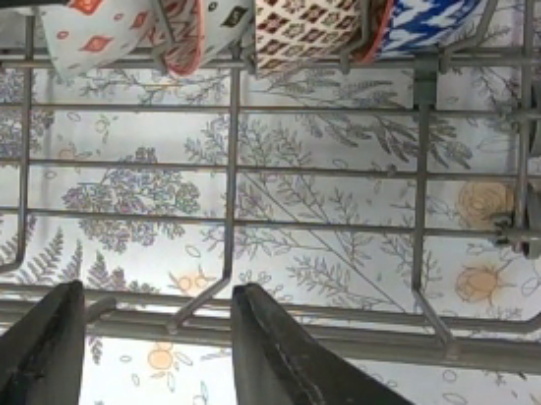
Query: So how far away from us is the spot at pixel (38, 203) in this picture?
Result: Around 16.5 in.
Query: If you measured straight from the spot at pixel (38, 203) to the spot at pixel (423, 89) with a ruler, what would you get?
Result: The distance is about 8.4 in.
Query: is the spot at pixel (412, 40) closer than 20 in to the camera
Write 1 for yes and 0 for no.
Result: 1
